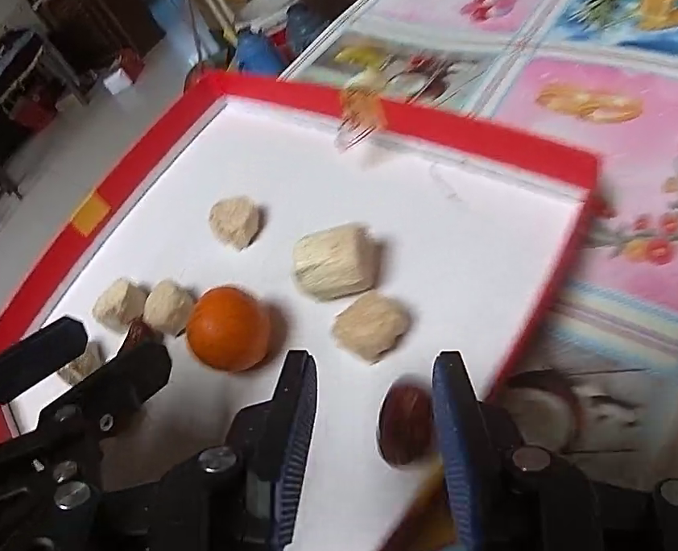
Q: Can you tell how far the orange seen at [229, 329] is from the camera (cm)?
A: Roughly 17.3 cm from the viewpoint.
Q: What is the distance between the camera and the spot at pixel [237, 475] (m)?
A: It's roughly 0.077 m from the lens.
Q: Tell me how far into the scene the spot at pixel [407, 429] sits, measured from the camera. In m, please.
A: Close to 0.146 m.
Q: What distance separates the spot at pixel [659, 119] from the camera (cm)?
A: Close to 17.8 cm.
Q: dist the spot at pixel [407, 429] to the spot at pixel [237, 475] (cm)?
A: Straight line: 7.9 cm.
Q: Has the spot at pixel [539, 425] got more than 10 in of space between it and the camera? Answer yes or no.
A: no
